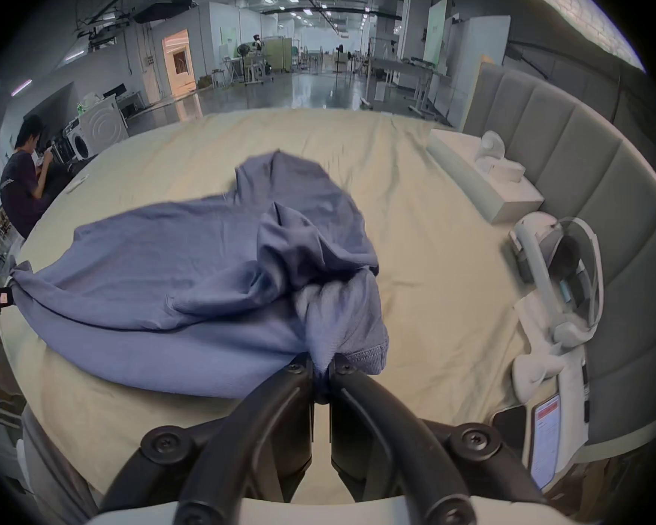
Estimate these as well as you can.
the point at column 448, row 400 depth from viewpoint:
18 cm
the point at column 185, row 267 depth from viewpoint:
25 cm
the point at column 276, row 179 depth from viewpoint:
34 cm
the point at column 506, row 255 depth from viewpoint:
30 cm
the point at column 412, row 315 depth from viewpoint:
24 cm
